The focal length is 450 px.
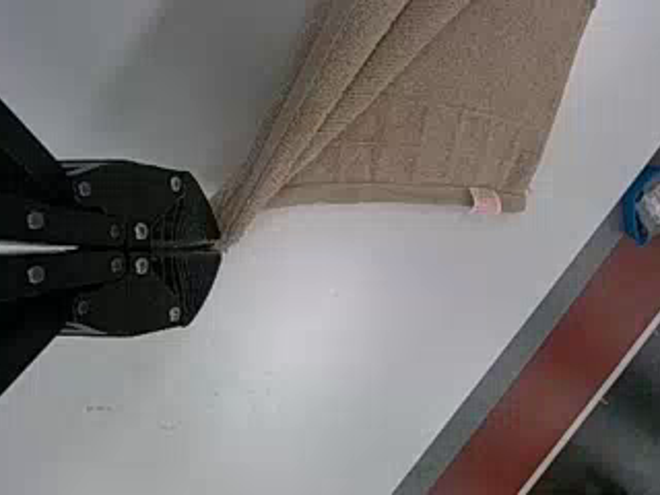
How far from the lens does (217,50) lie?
0.246 m

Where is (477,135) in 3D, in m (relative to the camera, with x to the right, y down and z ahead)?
(0.108, -0.083, 0.320)

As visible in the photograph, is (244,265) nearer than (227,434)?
Yes

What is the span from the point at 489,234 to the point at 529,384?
6.668 ft

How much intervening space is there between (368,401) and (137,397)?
0.188m

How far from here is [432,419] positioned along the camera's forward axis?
0.445 metres

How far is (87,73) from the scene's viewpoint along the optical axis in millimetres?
228

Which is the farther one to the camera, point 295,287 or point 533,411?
point 533,411

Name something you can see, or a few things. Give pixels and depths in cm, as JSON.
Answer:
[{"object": "pale label", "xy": [485, 203], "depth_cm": 34.8}]

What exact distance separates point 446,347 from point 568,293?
1.800 m

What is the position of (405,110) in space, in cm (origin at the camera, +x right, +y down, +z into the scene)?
(5.0, -9.0, 29.1)

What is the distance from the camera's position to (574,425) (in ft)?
8.367

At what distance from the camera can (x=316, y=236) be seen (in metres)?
0.306

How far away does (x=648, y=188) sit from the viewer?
5.696ft

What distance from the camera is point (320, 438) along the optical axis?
0.387 metres

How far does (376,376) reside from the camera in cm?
38.6

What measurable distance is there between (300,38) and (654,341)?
315.0 centimetres

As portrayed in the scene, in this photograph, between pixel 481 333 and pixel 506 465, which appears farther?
pixel 506 465
